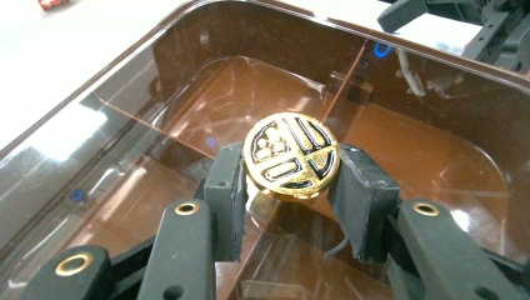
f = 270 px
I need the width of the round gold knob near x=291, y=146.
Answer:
3.2 cm
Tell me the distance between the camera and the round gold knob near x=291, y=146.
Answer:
9.6 cm
